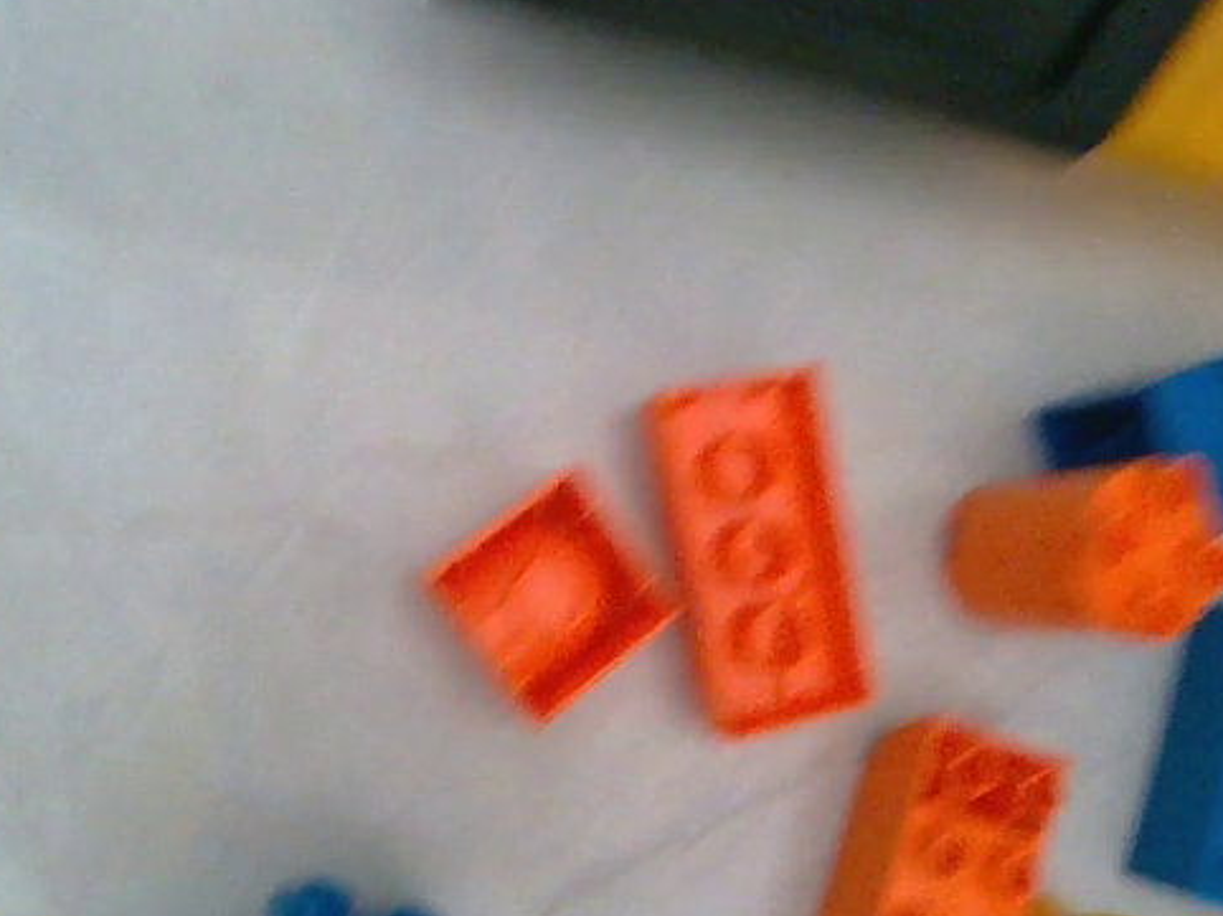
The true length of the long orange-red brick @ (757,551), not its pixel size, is 6.3cm.
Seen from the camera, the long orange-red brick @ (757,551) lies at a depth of 18.5cm.
